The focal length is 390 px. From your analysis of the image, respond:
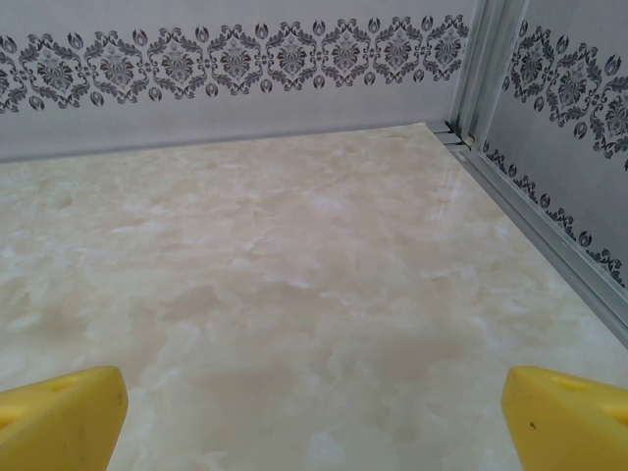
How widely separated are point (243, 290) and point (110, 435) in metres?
0.241

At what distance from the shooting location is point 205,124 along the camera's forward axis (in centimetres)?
52.7

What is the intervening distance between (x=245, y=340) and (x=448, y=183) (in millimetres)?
303

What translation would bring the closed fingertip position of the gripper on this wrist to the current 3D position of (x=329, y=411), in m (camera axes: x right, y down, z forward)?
(0.009, 0.078, 0.159)

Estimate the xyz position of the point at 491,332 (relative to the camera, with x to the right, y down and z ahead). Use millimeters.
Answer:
(138, 72, 300)

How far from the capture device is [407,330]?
300 mm

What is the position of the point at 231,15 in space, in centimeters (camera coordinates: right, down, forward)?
(-9.8, -26.4, 45.0)

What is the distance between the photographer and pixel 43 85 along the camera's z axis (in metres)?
0.454

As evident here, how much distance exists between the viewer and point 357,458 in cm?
23.2

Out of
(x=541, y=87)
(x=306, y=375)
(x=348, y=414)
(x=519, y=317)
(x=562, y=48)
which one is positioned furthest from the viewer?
(x=541, y=87)

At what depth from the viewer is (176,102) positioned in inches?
19.70

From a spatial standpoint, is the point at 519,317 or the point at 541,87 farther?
the point at 541,87

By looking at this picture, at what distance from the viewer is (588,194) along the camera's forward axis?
1.317 ft

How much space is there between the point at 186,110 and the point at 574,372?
0.504m

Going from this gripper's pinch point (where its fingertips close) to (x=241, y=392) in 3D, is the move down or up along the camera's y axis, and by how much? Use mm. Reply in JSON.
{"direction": "down", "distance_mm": 69}

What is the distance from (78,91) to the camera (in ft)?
1.531

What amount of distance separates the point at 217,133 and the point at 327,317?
0.345 metres

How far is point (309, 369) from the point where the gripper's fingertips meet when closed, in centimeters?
19.1

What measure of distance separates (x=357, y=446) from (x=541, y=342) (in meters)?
0.165

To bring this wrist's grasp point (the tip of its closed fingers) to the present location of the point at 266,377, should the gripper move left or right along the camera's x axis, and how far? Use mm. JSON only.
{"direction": "left", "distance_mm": 34}

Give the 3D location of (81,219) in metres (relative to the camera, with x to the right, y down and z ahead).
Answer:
(-0.241, -0.021, 0.398)

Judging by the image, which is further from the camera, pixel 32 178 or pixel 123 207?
pixel 32 178

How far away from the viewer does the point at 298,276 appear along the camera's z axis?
34.1 cm

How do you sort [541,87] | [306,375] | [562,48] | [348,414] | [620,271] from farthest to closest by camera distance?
1. [541,87]
2. [562,48]
3. [620,271]
4. [306,375]
5. [348,414]

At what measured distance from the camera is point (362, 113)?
0.569 meters

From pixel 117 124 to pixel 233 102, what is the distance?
0.503 ft

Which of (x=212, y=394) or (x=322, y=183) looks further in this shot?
(x=322, y=183)
